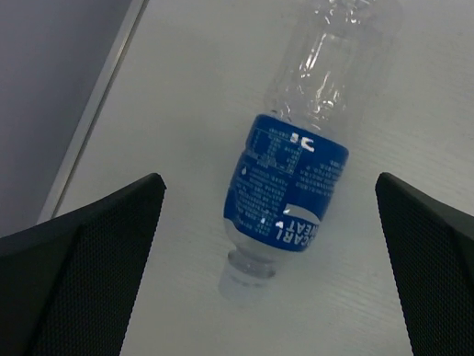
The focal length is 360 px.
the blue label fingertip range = 5.2 cm
